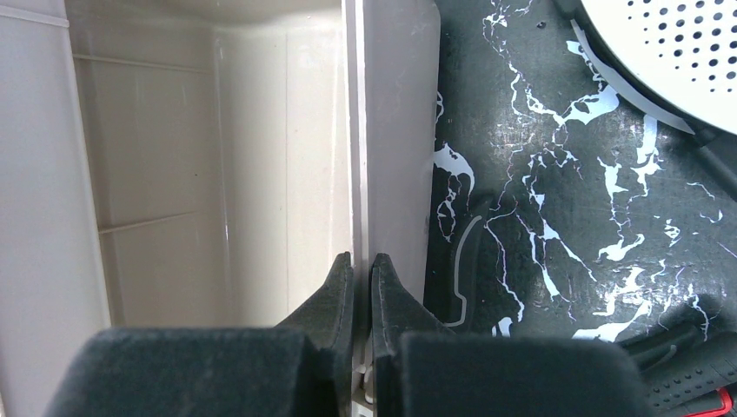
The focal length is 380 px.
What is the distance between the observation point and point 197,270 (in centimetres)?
26.2

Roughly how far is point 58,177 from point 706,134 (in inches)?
11.73

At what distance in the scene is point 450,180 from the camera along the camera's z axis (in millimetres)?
235

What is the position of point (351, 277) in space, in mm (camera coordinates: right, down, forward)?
(-5, 20, 114)

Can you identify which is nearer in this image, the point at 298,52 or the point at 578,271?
the point at 578,271

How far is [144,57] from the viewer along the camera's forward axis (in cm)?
22.2

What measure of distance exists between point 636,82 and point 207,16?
23.9cm

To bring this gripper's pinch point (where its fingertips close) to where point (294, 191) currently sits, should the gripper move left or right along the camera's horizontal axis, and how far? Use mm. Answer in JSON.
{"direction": "left", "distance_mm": 51}

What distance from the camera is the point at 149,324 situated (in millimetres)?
234

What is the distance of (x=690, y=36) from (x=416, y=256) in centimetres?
13.8

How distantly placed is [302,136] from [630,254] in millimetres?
207

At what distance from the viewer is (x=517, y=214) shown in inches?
8.71

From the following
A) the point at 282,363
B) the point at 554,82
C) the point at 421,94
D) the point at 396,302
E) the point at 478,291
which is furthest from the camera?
the point at 478,291

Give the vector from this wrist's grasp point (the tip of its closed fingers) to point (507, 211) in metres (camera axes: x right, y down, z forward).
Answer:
(0.084, -0.020, 0.074)

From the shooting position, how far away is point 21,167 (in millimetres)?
169

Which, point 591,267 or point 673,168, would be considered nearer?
point 673,168

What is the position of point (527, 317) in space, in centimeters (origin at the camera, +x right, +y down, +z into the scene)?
(9.8, 6.5, 23.1)

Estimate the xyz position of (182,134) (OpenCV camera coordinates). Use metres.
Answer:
(-0.124, -0.052, 0.248)

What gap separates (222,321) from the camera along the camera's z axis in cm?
28.3

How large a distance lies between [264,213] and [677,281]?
0.252 metres

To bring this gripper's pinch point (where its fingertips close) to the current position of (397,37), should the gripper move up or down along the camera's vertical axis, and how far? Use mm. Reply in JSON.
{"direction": "up", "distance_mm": 84}

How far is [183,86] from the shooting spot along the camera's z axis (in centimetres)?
24.6

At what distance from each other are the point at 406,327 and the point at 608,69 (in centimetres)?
17.0

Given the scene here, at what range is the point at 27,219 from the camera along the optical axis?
0.171 m

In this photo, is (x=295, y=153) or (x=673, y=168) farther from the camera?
(x=295, y=153)

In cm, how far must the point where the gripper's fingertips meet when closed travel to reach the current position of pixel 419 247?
6.1

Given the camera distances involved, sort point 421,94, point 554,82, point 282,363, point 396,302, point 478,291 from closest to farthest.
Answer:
point 282,363 → point 396,302 → point 421,94 → point 554,82 → point 478,291
